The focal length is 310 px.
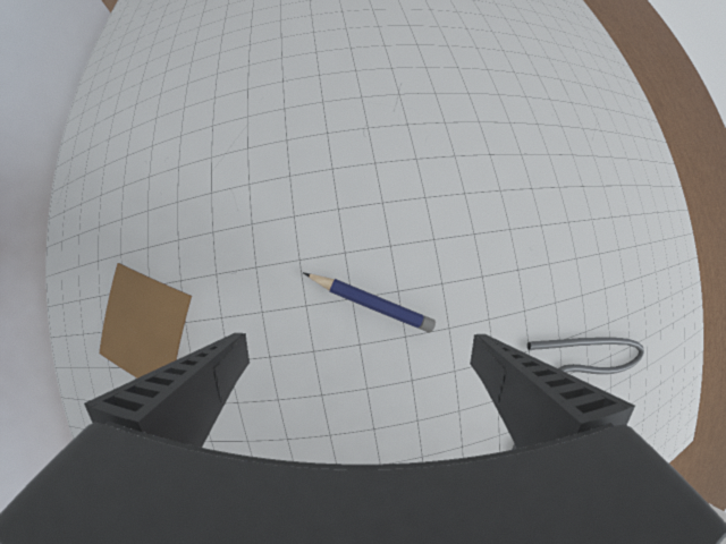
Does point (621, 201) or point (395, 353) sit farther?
point (621, 201)

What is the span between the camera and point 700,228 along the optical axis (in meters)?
1.171

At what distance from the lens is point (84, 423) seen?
190mm

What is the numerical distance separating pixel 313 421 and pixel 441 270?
0.145m

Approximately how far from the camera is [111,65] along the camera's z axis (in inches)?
9.03

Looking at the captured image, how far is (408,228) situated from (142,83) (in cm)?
32.6

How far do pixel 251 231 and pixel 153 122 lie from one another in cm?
16.6

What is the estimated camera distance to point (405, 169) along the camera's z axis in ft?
0.733

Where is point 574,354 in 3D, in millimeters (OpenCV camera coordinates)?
(184, 71, 214)

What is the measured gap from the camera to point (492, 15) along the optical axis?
9.82 inches

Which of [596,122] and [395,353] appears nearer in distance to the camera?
[395,353]

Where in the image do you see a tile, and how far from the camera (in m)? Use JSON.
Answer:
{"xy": [142, 322], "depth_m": 0.201}

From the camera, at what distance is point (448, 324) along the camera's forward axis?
213 mm

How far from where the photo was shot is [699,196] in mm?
1199

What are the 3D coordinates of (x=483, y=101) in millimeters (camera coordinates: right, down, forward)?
(110, -156, 233)

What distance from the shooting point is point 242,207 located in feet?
0.710

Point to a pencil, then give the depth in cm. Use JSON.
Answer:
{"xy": [374, 303], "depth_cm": 20.3}

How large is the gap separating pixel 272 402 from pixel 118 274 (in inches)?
6.78
